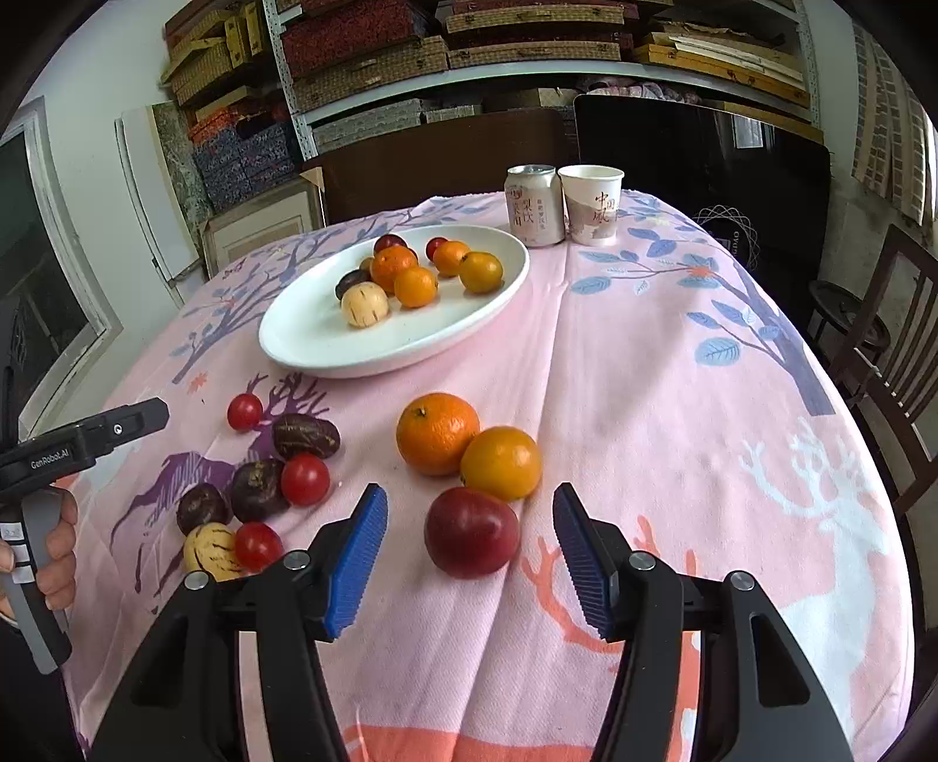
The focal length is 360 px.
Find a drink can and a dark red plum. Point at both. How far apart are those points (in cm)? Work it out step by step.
Drink can: at (534, 206), depth: about 34.3 cm
Dark red plum: at (472, 532), depth: about 13.3 cm
Difference across the image: about 26.7 cm
Depth difference = 34.3 - 13.3 = 21.0 cm
Total distance = sqrt(difference across the image^2 + depth difference^2) = sqrt(26.7^2 + 21.0^2) = 34.0 cm
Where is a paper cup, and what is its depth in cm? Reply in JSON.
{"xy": [592, 206], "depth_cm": 32.3}
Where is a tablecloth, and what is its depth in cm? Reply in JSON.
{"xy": [645, 381], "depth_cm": 20.8}
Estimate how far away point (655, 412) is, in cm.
19.2
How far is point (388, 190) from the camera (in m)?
1.046
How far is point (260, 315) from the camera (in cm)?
38.7
